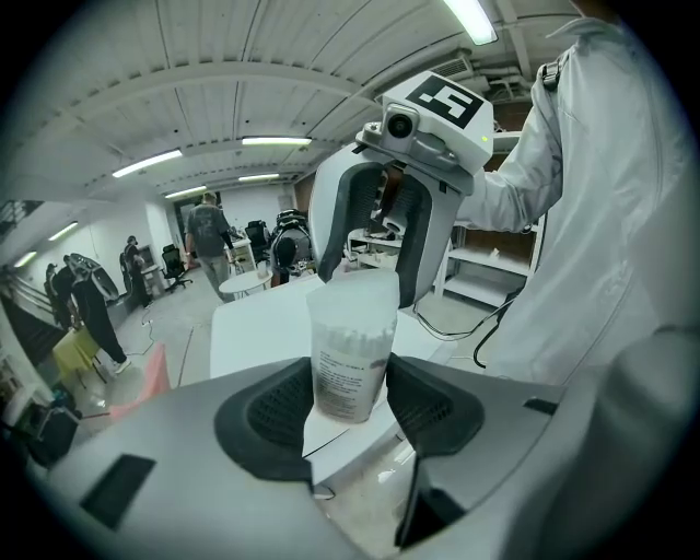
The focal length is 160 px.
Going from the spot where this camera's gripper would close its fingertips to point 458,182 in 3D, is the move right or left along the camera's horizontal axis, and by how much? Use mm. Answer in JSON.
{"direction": "right", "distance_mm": 80}

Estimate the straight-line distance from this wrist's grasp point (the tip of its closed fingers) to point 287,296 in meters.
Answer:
0.72

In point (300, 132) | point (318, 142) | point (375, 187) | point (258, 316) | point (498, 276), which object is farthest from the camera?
point (318, 142)

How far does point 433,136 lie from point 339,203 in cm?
9.4

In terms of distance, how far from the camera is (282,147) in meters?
3.64

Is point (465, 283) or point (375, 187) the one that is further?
point (465, 283)

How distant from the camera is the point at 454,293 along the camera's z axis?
221.3cm

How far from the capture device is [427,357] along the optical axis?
0.38 meters

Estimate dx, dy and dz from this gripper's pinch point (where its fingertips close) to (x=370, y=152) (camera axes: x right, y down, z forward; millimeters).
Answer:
(10, -154, 5)

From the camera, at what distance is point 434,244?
3.99 inches

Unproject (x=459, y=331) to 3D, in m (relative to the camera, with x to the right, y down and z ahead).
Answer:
(1.224, 0.601, 1.580)

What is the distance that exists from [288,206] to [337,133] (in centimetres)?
318.0

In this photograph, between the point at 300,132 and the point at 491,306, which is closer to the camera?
the point at 491,306

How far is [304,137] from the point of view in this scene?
259.5 cm

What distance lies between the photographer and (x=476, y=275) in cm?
223.0

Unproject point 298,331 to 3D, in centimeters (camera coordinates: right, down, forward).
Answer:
(-16.9, 18.4, 53.1)

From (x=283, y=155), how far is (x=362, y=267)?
4.33 m

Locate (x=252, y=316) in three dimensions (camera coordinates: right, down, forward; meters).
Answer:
(-0.401, 0.164, 0.628)

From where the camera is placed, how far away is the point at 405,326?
19.82 inches

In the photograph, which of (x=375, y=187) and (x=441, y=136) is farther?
(x=375, y=187)

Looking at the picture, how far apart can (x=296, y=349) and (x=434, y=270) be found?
467 mm

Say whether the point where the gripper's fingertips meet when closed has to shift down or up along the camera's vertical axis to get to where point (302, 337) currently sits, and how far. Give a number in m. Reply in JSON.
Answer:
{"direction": "down", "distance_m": 0.140}

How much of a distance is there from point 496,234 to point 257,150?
548.3 centimetres

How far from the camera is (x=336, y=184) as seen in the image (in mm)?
109

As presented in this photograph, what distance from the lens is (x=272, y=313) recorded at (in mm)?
643

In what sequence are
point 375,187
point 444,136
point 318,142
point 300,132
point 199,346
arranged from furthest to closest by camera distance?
1. point 318,142
2. point 300,132
3. point 199,346
4. point 375,187
5. point 444,136

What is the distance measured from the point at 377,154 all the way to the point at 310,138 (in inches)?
147.30
